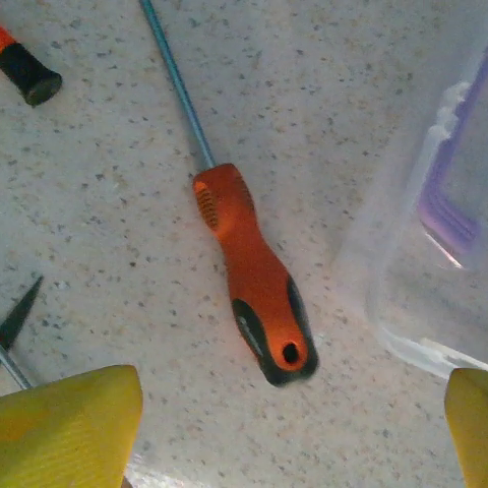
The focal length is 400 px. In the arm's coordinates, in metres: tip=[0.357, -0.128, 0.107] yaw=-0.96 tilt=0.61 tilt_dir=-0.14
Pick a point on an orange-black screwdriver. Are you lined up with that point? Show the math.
Orange-black screwdriver: pixel (256, 275)
Going straight down, the gripper lands at: (203, 311)
Offset right in the picture ≈ 0.018 m
Offset up in the picture ≈ 0.018 m
Picture right, in the arm's axes = (cos(yaw), sin(yaw)) = (cos(-0.96), sin(-0.96)) = (0.574, -0.819)
Picture up, in the arm's axes = (-sin(yaw), cos(yaw)) = (0.819, 0.574)
Move = offset right × picture right + offset up × picture up = 0.018 × (0.574, -0.819) + 0.018 × (0.819, 0.574) = (0.025, -0.004) m
Goal = tip + move = (0.357, -0.128) + (0.025, -0.004) = (0.382, -0.132) m
Length of the move = √(0.025² + (-0.004)²) = 0.025 m
Lined up (within 0.02 m)? 0.025 ≥ 0.02, so no
